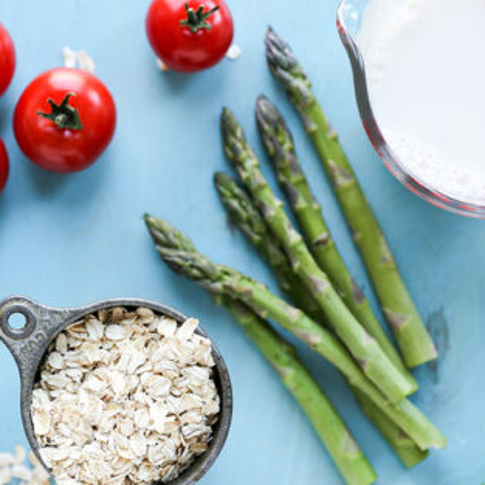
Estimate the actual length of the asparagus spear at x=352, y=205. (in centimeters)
About 16.3 centimeters, I think.
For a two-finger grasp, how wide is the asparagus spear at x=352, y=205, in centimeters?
I'd estimate 1.2 centimeters.
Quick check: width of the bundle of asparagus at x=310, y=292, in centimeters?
7.3 centimeters wide.
